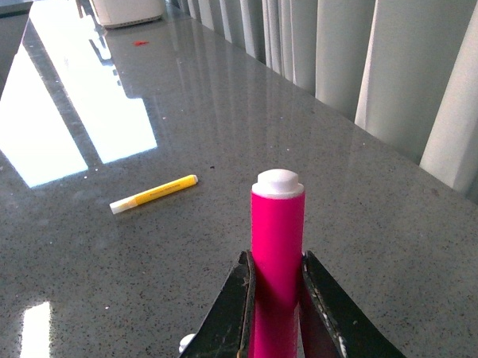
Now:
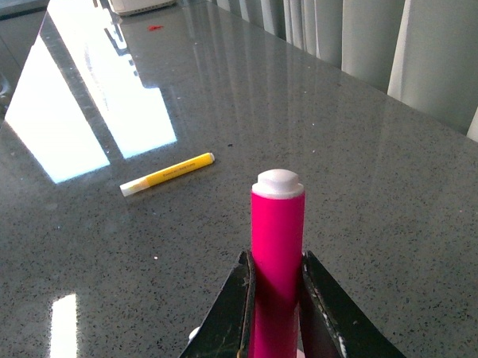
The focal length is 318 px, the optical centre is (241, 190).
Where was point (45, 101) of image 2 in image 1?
[32, 115]
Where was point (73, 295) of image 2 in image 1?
[67, 307]
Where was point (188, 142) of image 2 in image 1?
[173, 162]
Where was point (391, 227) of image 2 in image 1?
[351, 247]
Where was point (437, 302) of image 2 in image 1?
[384, 312]
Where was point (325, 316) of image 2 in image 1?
on the gripper
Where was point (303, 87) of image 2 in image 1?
[280, 113]
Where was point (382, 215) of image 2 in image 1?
[343, 236]
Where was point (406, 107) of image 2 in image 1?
[370, 137]
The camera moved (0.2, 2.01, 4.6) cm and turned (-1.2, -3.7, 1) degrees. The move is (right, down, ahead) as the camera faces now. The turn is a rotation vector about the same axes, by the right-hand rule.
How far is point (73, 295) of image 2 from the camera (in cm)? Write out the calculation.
Match in image 1: (67, 307)
Lens distortion: small
Without the rotation = (67, 307) rotated by (1.2, 3.7, -1) degrees = (96, 299)
Parallax in x = 96 - 73 = 23 px
Pixels from centre = 96 - 241 = -145 px
Depth = (focal length * move right - pixels from centre * move ahead) / parallax = (318 * 0.2 - (-145) * 4.6) / 23 = (63.6 - (-667)) / 23 = 730.6 / 23 = 31.8 cm
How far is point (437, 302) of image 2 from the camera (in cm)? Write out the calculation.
Match in image 1: (384, 312)
Lens distortion: small
Without the rotation = (384, 312) rotated by (1.2, 3.7, -1) degrees = (410, 305)
Parallax in x = 410 - 437 = -27 px
Pixels from centre = 410 - 241 = 169 px
Depth = (focal length * move right - pixels from centre * move ahead) / parallax = (318 * 0.2 - 169 * 4.6) / (-27) = (63.6 - 777.4) / (-27) = -713.8 / (-27) = 26.4 cm
